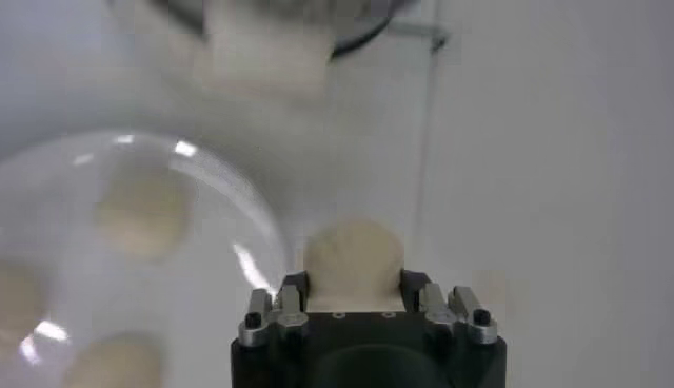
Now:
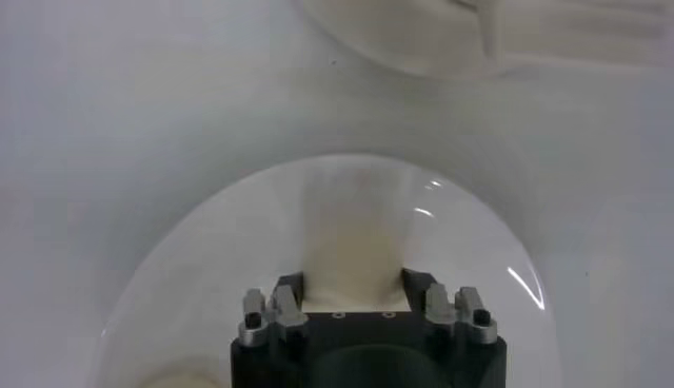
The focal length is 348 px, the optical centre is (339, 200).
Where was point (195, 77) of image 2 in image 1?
[37, 66]
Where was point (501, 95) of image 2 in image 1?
[272, 116]
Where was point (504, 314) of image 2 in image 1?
[253, 254]
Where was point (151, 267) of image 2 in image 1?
out of view
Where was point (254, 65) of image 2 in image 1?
[88, 67]
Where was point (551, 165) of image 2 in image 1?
[302, 165]
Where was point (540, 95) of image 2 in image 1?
[299, 120]
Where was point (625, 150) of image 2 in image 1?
[354, 163]
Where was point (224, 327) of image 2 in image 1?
[36, 242]
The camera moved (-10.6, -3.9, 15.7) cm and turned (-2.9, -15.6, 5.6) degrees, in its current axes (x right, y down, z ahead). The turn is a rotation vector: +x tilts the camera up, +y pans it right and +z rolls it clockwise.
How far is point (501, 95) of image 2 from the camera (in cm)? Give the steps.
Match in image 1: (272, 116)
Lens distortion: small
Without the rotation = (272, 116) rotated by (2.9, 15.6, -5.6) degrees = (359, 101)
Disparity in x = 359 − 501 = -142 px
Pixels from centre = 359 − 339 = 20 px
Depth = (focal length × move right − pixels from centre × move ahead) / disparity = (348 × (-10.6) − 20 × 15.7) / (-142) = (-3688.8 − 314) / (-142) = -4002.8 / (-142) = 28.2 cm
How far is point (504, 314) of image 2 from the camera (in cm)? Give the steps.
Match in image 1: (253, 254)
Lens distortion: small
Without the rotation = (253, 254) rotated by (2.9, 15.6, -5.6) degrees = (354, 238)
Disparity in x = 354 − 504 = -150 px
Pixels from centre = 354 − 339 = 15 px
Depth = (focal length × move right − pixels from centre × move ahead) / disparity = (348 × (-10.6) − 15 × 15.7) / (-150) = (-3688.8 − 235.5) / (-150) = -3924.3 / (-150) = 26.2 cm
